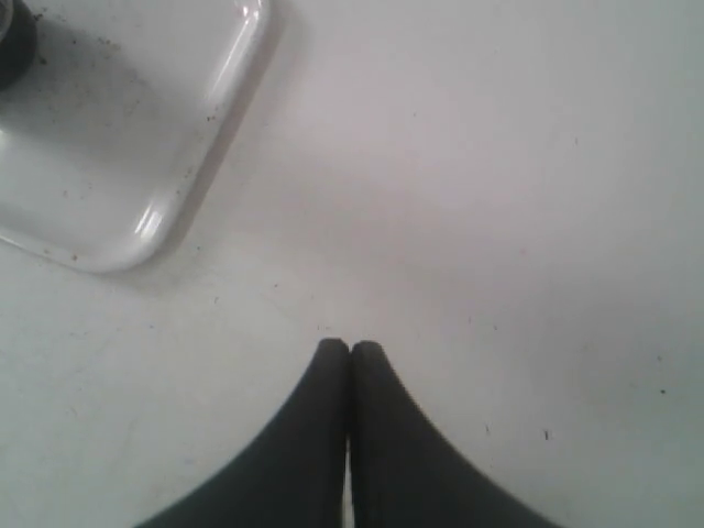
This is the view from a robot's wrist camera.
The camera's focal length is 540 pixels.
So is point column 194, row 340 further from the camera than 41 cm, would you say? Answer yes or no.
No.
Is the camera closer to point column 369, row 361 than to point column 403, row 272? Answer yes or no.
Yes.
What depth does the camera see point column 438, row 253 at (cm)? Reply in plain English.
The camera is 31.0 cm from point column 438, row 253.
